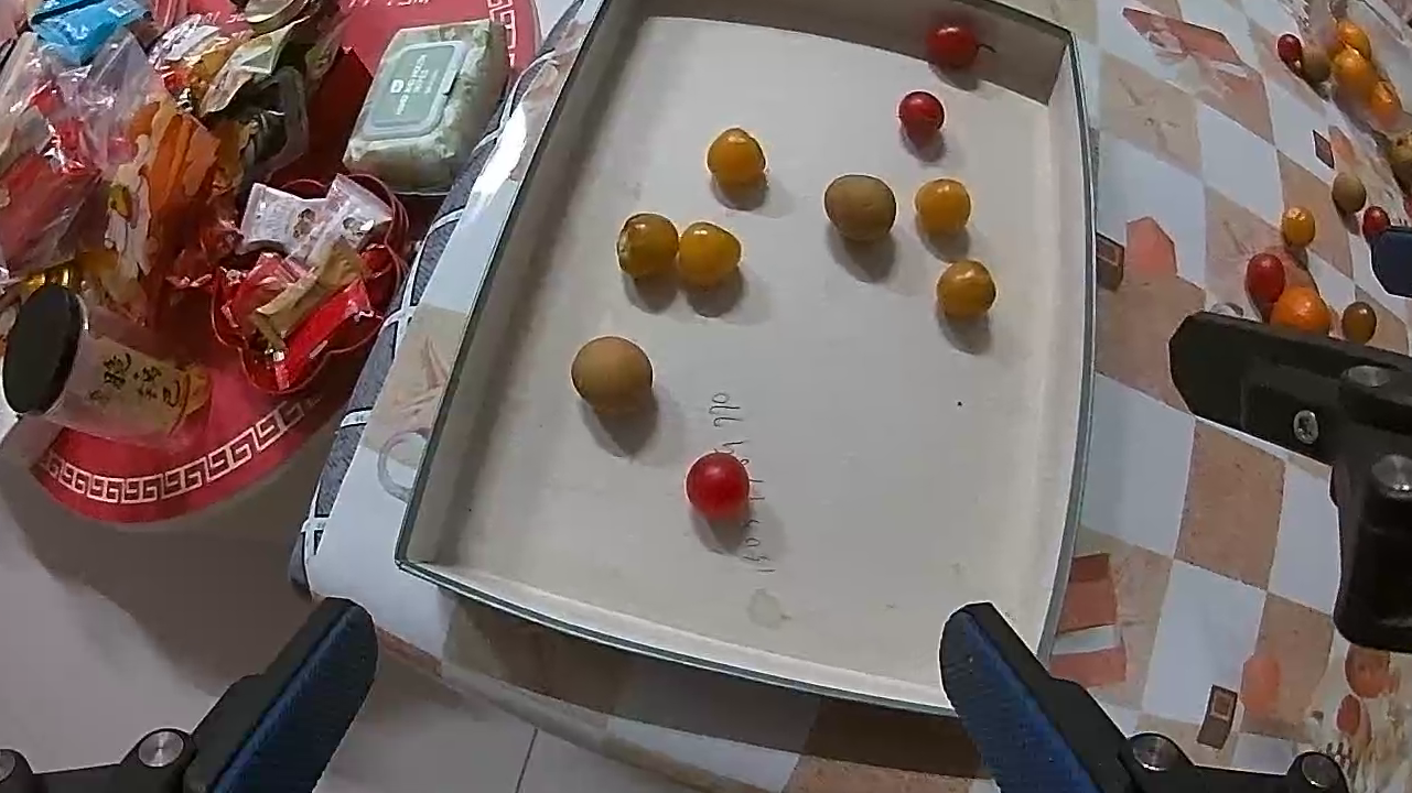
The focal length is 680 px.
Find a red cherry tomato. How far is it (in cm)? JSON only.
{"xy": [718, 484], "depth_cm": 21.3}
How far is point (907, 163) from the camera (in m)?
0.256
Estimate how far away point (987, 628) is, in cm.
9.6
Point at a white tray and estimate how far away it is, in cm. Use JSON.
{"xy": [914, 454], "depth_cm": 22.8}
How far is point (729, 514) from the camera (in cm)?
21.6
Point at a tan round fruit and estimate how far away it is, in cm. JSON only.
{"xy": [859, 205], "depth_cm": 22.8}
